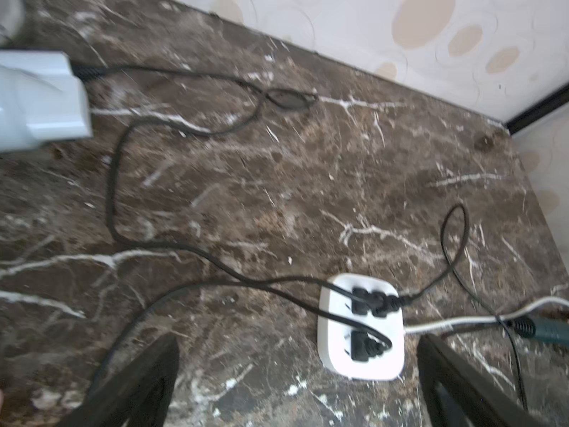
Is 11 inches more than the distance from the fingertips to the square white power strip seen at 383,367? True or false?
True
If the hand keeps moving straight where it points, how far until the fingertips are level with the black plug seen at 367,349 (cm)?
9.6 centimetres
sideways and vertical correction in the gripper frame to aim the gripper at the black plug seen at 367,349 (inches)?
Right: 2.8 inches and down: 5.4 inches
